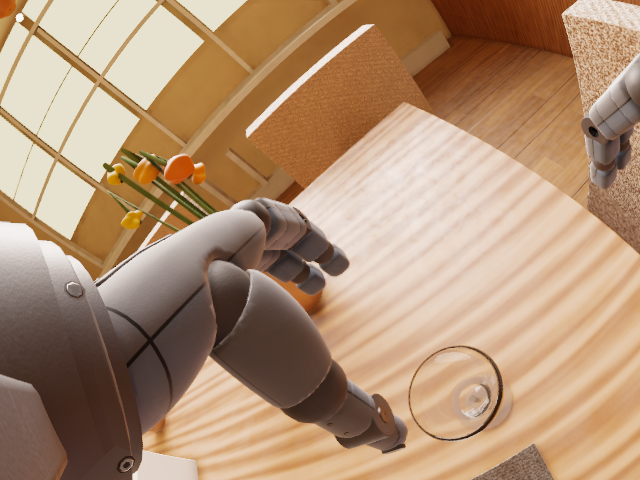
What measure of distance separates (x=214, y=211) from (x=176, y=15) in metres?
2.271

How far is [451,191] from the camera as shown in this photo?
0.520 meters

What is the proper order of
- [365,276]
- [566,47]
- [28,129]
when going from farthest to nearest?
[28,129]
[566,47]
[365,276]

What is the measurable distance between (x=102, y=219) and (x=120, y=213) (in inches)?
9.08

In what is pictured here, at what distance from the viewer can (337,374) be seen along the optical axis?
85 millimetres

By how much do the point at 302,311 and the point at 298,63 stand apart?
8.504 ft

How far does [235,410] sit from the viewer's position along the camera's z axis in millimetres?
584

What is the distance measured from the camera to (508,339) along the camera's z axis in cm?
32.9

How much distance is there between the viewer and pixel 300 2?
74.54 inches

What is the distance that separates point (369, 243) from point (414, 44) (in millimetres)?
2584

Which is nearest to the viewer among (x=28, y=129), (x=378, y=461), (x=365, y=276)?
(x=378, y=461)

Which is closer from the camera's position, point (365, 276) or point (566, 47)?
point (365, 276)

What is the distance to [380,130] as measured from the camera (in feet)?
2.572

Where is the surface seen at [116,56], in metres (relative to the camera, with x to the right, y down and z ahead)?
(-1.529, -1.379, 1.633)

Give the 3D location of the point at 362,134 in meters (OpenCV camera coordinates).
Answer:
(0.141, -0.350, 0.962)

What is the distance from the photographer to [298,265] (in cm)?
16.7

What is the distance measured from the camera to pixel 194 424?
0.647 meters

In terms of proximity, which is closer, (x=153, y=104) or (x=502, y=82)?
(x=502, y=82)

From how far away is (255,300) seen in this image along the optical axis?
71 mm

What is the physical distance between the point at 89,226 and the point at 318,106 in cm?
287.7

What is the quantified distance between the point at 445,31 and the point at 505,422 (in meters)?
3.113

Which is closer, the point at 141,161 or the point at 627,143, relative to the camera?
the point at 627,143

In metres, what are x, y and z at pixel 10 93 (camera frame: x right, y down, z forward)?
(-2.629, -1.244, 1.390)
